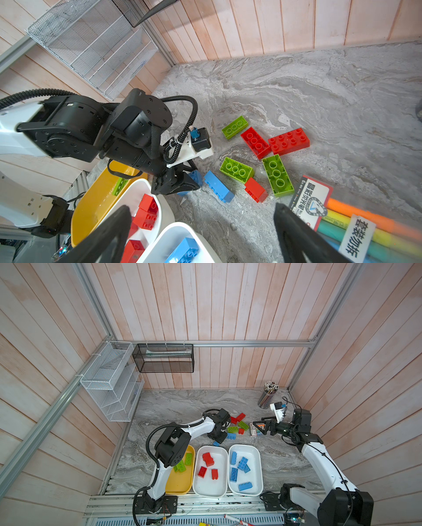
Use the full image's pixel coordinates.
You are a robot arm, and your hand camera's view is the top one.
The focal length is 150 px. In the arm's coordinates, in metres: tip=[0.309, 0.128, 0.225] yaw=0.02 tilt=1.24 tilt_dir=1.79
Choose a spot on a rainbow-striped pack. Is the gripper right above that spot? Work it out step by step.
Rainbow-striped pack: pixel (356, 225)
Where the gripper would land: (266, 243)
Error right in the picture ≈ 0.116 m
Error up in the picture ≈ 0.011 m
Picture right, in the arm's axes = (cos(yaw), sin(yaw)) = (cos(0.02), sin(0.02)) = (1.000, 0.020)
Picture up, in the arm's axes = (-sin(yaw), cos(yaw)) = (-0.020, 1.000)
Move = error right · picture right + error up · picture up = 0.116 · (1.000, 0.020) + 0.011 · (-0.020, 1.000) = (0.116, 0.013) m
New position = tip + move = (0.309, 0.128) + (0.116, 0.013) = (0.425, 0.141) m
Distance to move = √(0.116² + 0.013²) = 0.117 m
Lined up (within 0.02 m)? 0.117 ≥ 0.02, so no
